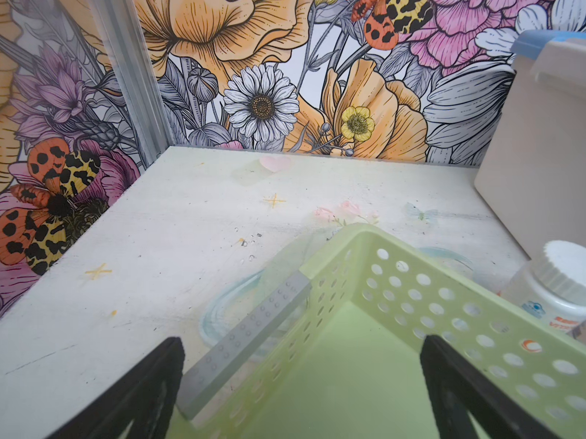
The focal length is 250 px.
Q1. Find the depth of the spot at (14, 379).
A1. The depth is 18.5 cm.

Q2. What's the range from the camera to the spot at (243, 182)?
A2. Roughly 35.7 cm from the viewpoint.

Q3. I need to know: is the spot at (311, 350) over 10 cm from the camera? Write 1 for yes and 0 for no.
A3. 1

Q4. Camera distance of the spot at (245, 285)?
A4. 24.0 cm or so.

